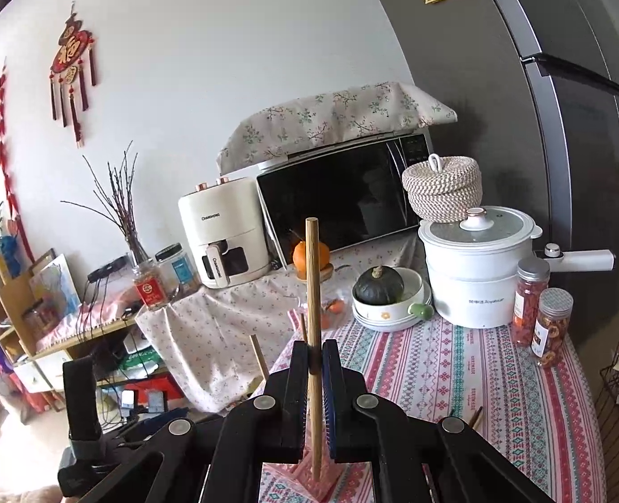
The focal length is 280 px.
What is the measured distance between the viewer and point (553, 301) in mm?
274

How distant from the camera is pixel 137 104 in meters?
0.820

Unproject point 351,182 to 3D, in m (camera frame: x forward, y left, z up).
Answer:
(0.668, -0.103, 0.174)

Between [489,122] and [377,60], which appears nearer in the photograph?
[489,122]

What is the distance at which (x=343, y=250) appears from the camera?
2.469ft

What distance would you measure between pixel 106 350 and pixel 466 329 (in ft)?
3.968

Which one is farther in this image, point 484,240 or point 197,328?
point 197,328

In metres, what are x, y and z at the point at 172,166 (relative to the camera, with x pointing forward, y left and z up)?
(0.912, 0.511, 0.328)

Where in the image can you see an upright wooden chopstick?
(313, 277)

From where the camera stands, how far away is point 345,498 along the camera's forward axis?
0.236 metres

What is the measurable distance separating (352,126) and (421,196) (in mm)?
251

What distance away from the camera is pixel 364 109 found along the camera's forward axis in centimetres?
59.5

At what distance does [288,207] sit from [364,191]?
0.194 meters

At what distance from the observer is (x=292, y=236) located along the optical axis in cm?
69.3

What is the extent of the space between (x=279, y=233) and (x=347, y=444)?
0.642 meters

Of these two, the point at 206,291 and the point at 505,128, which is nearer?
the point at 505,128

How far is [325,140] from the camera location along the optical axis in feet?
2.006

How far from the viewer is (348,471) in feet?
0.904
